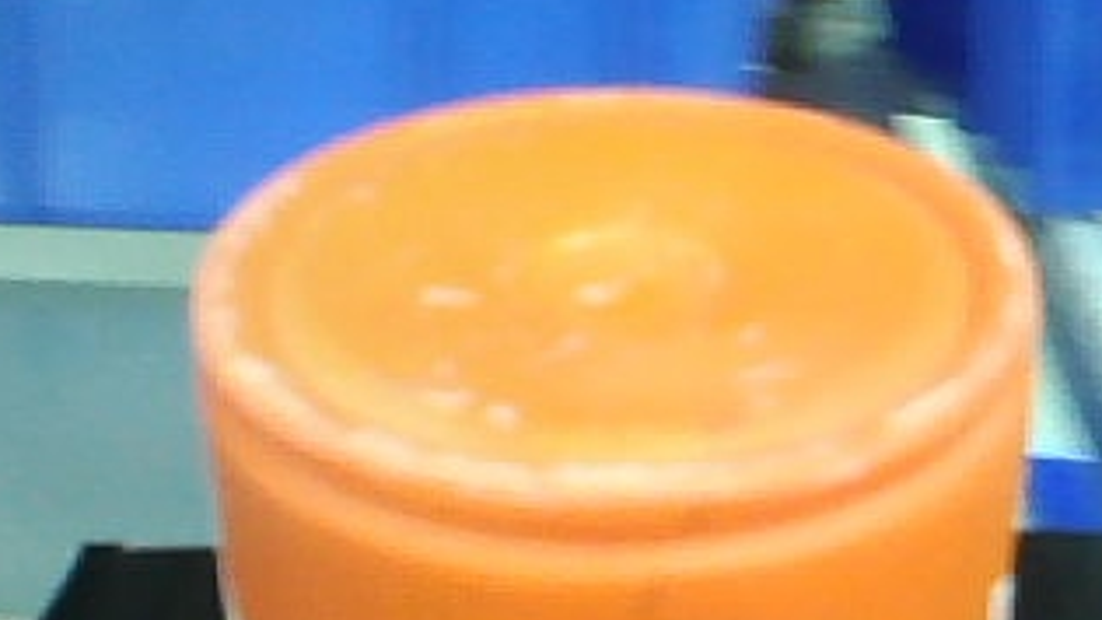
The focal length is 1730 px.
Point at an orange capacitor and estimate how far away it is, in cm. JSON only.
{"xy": [613, 555], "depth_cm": 7.3}
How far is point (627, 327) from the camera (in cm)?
8.4
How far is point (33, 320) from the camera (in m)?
0.527
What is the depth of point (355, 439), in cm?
7.6
